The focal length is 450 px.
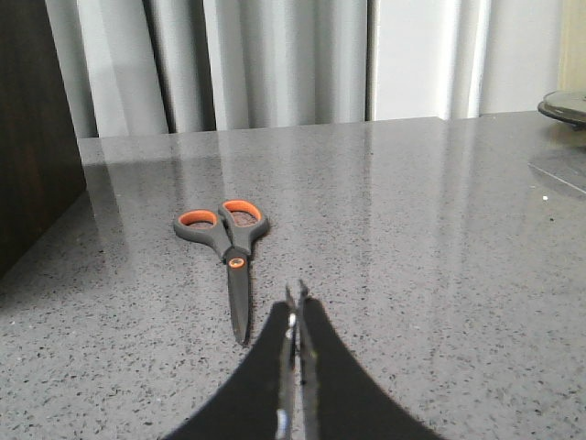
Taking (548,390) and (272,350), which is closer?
(272,350)

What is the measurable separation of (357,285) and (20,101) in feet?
0.98

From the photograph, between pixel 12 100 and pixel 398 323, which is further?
pixel 12 100

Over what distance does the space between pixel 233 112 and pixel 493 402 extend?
61.7 centimetres

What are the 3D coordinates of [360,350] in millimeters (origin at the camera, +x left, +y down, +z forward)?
(-35, 76, 243)

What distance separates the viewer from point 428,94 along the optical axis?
0.75m

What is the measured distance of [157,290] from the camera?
30.7cm

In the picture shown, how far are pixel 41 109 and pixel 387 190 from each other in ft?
1.09

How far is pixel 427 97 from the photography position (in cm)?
75.4

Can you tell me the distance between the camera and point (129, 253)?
358 millimetres

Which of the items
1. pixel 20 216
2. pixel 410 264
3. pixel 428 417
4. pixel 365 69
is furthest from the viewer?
pixel 365 69

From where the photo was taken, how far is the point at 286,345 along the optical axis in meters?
0.09

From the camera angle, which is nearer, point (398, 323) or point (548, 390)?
point (548, 390)

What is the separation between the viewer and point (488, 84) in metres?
0.75

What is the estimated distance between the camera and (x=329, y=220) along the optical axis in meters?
0.40

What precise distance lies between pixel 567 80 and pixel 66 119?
69.0 centimetres

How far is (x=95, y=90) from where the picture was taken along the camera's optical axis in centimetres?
70.4

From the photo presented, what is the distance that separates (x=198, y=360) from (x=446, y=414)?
12.6 centimetres

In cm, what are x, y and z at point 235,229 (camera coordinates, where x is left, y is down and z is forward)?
(5.0, 1.6, 36.7)

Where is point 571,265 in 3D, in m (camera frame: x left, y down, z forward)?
(-0.194, 0.039, 0.320)

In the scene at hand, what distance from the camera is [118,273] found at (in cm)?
32.9

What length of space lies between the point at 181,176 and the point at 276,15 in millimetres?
313

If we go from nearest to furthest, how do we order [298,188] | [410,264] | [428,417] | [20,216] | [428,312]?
[428,417] < [428,312] < [410,264] < [20,216] < [298,188]
